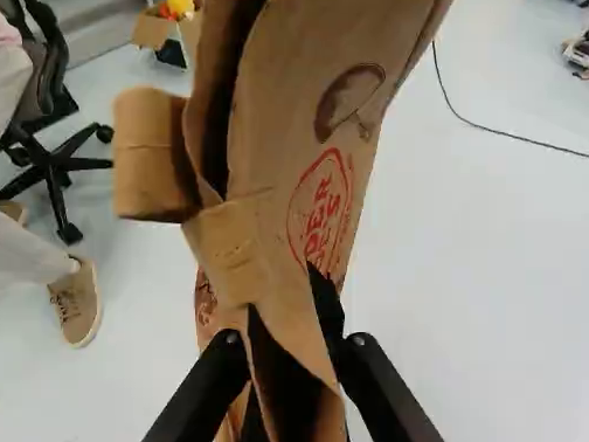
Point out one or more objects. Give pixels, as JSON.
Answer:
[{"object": "bag", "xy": [313, 92]}]

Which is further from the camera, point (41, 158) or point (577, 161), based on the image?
point (577, 161)

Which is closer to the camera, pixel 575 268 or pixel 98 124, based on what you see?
pixel 575 268

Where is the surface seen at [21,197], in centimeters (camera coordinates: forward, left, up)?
(121.1, 120.3, 10.7)

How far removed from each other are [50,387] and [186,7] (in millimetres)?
1851

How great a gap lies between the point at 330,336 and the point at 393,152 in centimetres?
139.8

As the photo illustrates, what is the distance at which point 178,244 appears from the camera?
1.08m

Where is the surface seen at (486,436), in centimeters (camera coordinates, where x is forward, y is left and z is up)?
(73.3, -51.5, -57.8)

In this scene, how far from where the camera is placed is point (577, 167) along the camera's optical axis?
1.35 metres

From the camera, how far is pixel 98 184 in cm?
125.8

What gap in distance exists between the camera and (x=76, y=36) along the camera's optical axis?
5.508ft

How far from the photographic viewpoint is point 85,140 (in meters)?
1.39

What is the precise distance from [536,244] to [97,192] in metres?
1.85

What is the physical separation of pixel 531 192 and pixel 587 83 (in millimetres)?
1450

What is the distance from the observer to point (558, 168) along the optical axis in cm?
134.7

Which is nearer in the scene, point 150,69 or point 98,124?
point 98,124

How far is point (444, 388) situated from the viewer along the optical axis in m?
0.80

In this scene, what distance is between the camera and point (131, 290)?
0.98 metres
